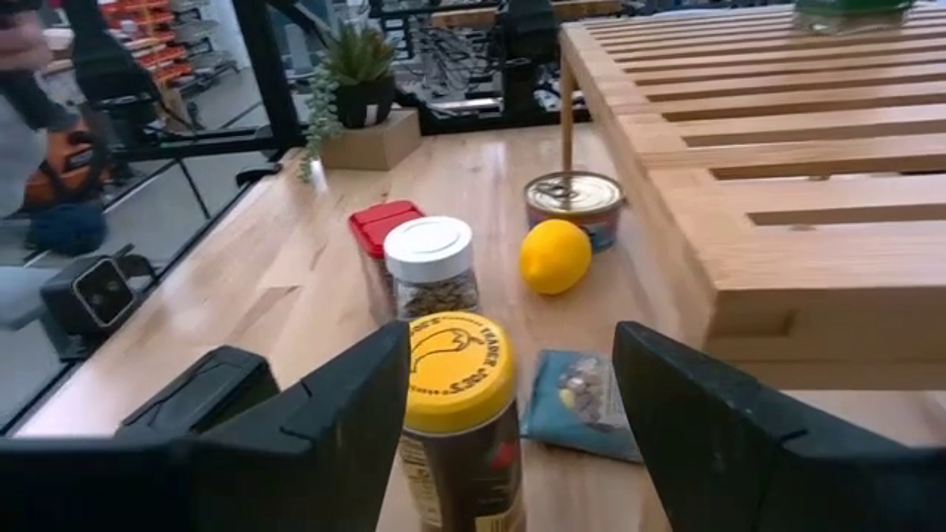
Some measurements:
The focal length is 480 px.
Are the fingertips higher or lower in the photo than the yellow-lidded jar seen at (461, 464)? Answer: higher
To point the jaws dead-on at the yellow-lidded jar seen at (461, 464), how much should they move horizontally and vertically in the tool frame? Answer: 1.4 centimetres to the left, 6.6 centimetres down
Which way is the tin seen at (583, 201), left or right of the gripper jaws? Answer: right
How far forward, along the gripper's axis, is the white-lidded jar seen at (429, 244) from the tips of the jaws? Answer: 12.9 centimetres
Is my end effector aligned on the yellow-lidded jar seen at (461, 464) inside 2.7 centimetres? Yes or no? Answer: no
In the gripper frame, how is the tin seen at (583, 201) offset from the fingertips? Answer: 8.3 centimetres to the right, 3.4 centimetres down, 29.8 centimetres forward
